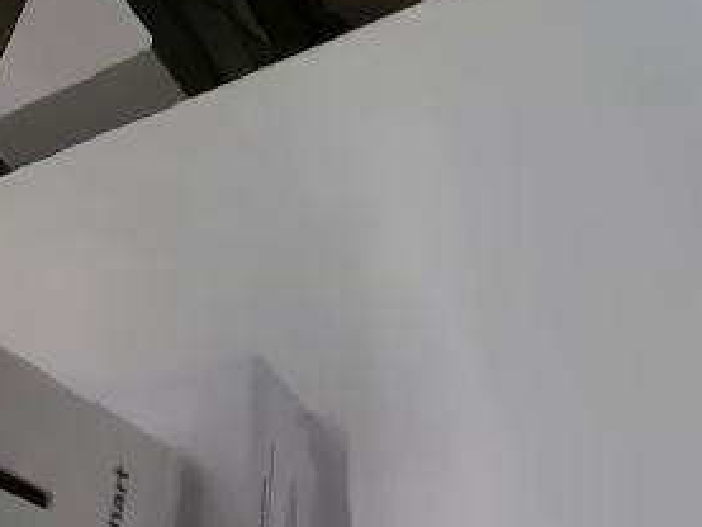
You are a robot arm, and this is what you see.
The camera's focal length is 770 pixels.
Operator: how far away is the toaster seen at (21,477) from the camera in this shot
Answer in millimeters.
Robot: It's roughly 214 millimeters from the lens.
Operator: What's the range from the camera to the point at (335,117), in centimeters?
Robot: 46.9 centimeters or so.
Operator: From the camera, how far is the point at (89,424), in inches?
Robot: Close to 9.6 inches.
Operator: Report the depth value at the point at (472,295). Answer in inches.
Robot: About 13.8 inches.
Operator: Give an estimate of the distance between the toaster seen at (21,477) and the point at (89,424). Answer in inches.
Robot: Around 1.3 inches.
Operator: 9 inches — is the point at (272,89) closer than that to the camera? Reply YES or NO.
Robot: NO
